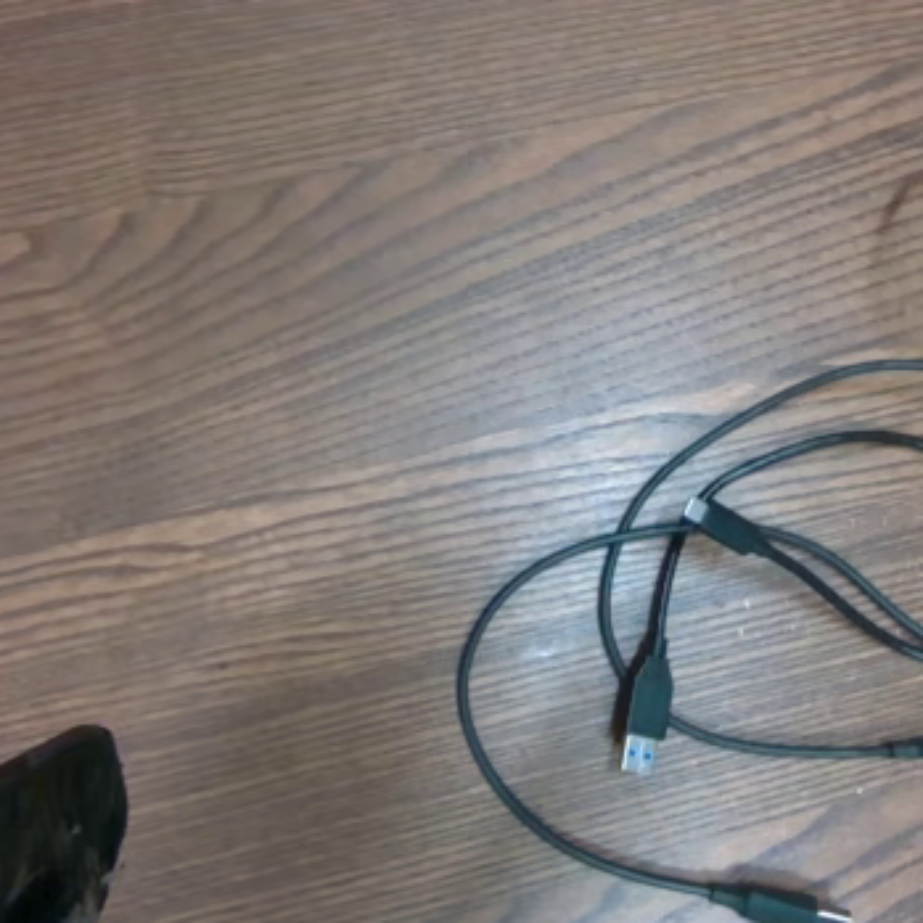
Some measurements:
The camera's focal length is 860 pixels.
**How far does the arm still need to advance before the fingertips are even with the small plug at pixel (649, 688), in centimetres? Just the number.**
17.0

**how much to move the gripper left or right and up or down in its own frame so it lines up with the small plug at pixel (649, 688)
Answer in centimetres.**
right by 3.3; down by 12.9

